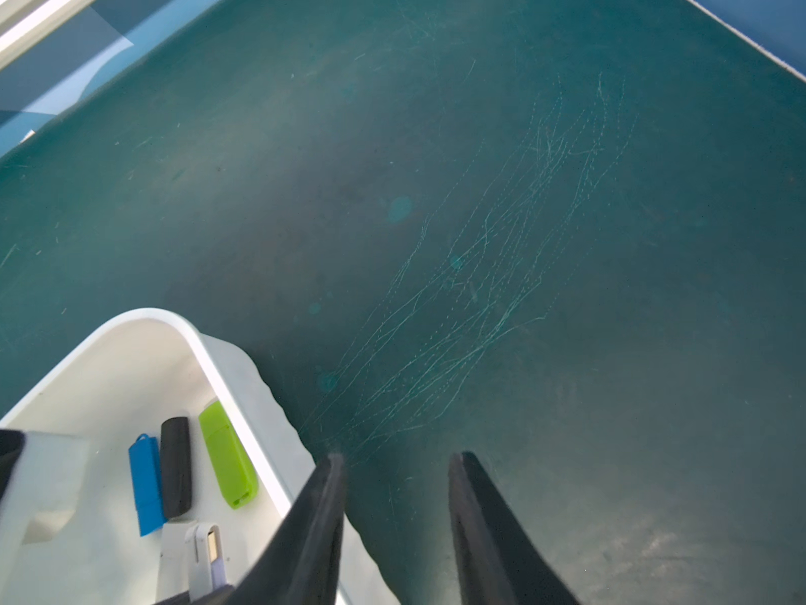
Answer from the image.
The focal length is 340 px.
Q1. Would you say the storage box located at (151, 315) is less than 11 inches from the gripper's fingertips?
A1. yes

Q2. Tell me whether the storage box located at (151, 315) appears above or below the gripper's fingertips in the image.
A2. above

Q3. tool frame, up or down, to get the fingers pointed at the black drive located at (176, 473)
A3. down

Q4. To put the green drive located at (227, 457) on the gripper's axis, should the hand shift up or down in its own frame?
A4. down

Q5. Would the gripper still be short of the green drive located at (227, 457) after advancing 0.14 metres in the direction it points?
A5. no

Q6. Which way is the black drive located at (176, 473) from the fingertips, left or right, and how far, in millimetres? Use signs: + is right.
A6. -137

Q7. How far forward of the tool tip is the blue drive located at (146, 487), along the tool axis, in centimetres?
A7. 7.9

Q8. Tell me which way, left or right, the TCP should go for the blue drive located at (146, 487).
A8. left

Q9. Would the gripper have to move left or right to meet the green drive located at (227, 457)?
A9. left

